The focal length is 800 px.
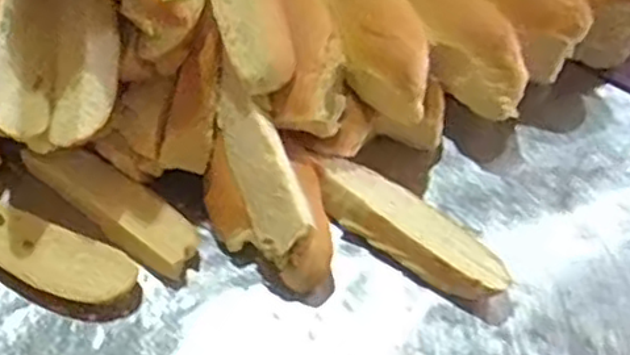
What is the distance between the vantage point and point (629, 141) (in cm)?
62.1

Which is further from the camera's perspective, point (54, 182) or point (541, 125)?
point (541, 125)

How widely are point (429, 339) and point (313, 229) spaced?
0.097 meters

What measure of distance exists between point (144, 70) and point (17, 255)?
0.481 ft

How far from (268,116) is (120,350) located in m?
0.173

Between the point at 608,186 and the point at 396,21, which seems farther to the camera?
the point at 608,186

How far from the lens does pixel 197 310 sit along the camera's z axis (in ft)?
1.664

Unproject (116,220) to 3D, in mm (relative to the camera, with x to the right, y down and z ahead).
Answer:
(-131, 28, 518)

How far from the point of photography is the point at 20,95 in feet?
1.537

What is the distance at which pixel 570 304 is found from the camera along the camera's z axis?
53.8 cm

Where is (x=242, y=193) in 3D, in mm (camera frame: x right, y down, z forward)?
(-47, 10, 516)

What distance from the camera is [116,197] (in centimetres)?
52.8

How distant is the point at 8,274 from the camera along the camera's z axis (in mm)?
498

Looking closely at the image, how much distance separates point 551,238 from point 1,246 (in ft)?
1.191

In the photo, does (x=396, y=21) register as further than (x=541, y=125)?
No

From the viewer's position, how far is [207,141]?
532mm

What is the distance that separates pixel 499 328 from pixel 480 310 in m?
0.014

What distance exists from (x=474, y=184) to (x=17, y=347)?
325 millimetres

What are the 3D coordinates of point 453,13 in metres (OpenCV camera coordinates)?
(0.091, -0.111, 0.557)

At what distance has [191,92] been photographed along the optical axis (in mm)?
516

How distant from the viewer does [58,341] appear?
49.3cm
